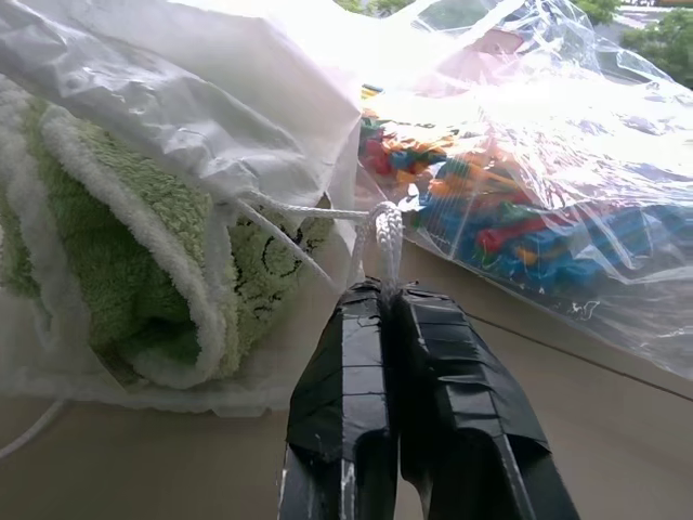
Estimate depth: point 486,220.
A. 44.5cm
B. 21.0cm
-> B
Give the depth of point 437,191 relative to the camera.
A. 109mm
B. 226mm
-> B
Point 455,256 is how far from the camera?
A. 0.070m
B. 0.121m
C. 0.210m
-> C
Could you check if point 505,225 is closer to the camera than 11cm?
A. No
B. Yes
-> A
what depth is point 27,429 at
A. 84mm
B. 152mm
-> B
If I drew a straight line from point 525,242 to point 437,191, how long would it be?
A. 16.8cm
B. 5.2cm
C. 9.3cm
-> B
